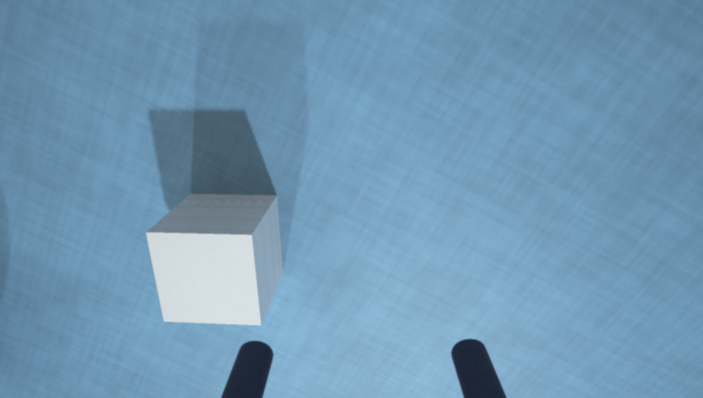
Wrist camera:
Please tell me the depth of the surface at (x=436, y=321) as seen from the camera. Use meters. Digits only. 0.264
Which one is closer to the lens, the surface at (x=555, y=332) or the block at (x=217, y=259), in this image? block at (x=217, y=259)
Camera distance of the surface at (x=325, y=225)? Use meters. Digits only. 0.246
Quick one: depth of the surface at (x=406, y=43)? Use meters. Digits only. 0.207
